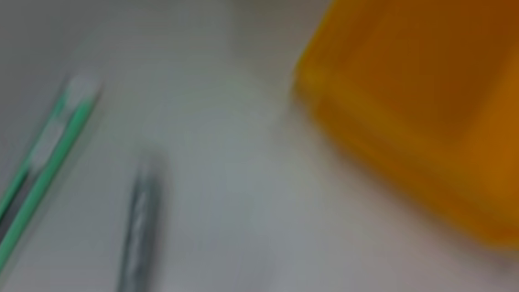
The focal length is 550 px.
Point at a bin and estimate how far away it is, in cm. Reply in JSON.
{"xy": [427, 82], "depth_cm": 28.9}
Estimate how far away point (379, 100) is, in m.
0.284
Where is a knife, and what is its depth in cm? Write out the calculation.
Location: (20, 215)
Endpoints: (3, 196), (34, 213)
Apparent size = sqrt((34 - 3)^2 + (213 - 196)^2) = 35 px
True size ≈ 1.7 cm
Depth = focal length * true size / apparent size = 550 * 1.7 / 35 = 26.7 cm
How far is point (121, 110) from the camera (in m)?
0.282
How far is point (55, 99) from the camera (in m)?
0.282
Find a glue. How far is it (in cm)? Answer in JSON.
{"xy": [136, 257], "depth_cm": 26.3}
